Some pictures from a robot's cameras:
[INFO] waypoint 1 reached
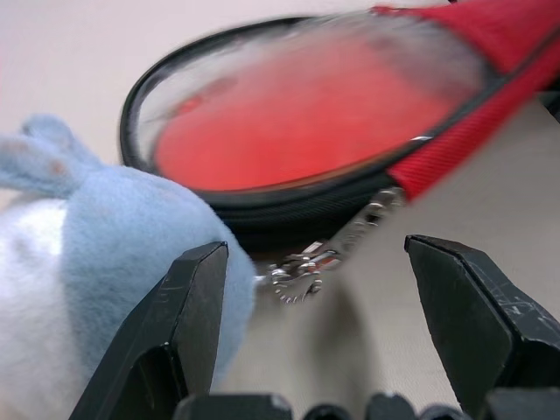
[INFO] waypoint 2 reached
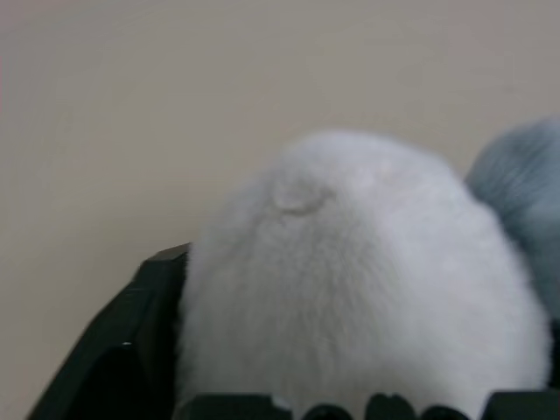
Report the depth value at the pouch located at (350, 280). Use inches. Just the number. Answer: 2.3
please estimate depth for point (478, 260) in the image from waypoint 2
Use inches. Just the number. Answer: 2.6
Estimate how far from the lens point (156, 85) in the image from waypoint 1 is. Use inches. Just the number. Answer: 7.5
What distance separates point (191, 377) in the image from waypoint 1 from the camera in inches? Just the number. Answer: 2.6
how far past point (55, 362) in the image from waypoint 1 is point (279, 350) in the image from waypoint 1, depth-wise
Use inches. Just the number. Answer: 1.8
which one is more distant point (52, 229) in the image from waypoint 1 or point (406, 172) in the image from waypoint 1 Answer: point (406, 172) in the image from waypoint 1
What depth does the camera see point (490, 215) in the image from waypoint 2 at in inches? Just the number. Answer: 2.9
